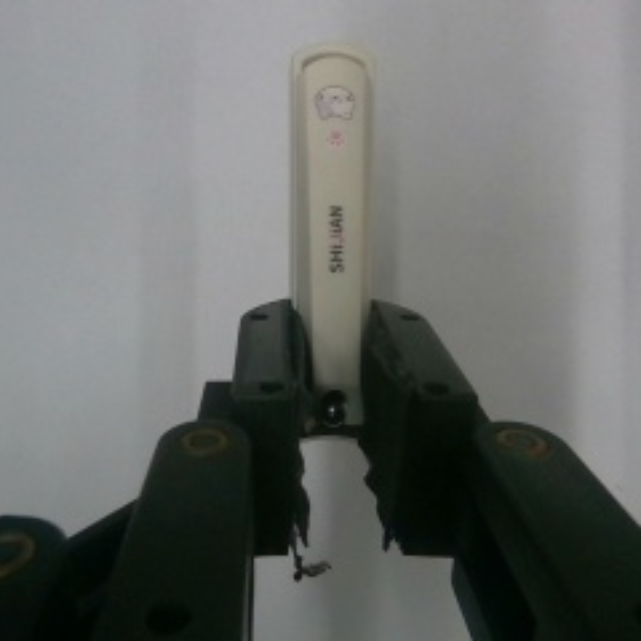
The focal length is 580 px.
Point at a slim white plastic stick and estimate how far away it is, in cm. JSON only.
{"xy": [332, 68], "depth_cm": 8.4}
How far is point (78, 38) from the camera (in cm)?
18.2
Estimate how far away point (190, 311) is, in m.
0.19
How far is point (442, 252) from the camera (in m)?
0.19
